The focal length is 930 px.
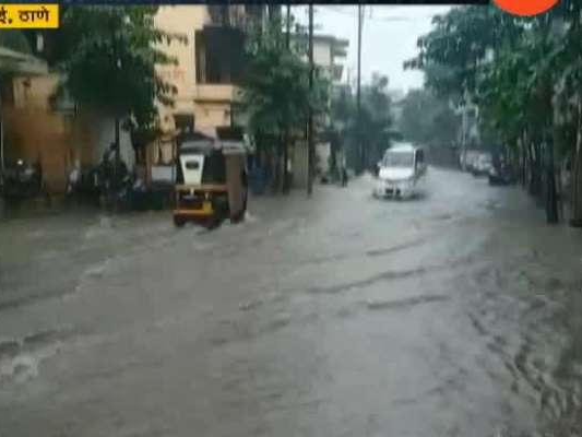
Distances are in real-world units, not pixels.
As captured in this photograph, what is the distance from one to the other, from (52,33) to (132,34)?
8.47 ft

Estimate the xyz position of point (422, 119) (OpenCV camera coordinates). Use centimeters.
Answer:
(958, -722, 6785)

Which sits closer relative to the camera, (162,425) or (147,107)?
(162,425)

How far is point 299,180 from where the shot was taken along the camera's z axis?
127 feet

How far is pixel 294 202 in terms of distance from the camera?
98.0 ft

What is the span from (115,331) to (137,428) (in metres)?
3.32

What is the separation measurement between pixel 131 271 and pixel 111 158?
12359 millimetres

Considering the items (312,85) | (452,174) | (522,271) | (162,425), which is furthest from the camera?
(452,174)

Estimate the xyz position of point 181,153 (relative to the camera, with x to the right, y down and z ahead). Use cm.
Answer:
(-239, -142, 2039)

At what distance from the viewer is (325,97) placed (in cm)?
3667

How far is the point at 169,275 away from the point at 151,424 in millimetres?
7333

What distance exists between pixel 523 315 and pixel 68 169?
17387 millimetres

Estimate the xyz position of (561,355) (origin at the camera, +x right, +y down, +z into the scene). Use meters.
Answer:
(2.41, 1.22, 8.23)

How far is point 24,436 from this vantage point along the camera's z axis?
5.72 metres

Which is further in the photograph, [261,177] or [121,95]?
[261,177]

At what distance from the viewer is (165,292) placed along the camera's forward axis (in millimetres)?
11700

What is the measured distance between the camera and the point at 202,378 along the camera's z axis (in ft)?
23.7

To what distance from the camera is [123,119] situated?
82.2ft

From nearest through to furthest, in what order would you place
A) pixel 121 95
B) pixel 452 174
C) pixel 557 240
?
1. pixel 557 240
2. pixel 121 95
3. pixel 452 174

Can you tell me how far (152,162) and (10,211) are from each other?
19.4 ft

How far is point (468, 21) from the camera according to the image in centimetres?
2639

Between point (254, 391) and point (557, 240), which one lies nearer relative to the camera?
point (254, 391)

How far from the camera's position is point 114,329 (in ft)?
30.2
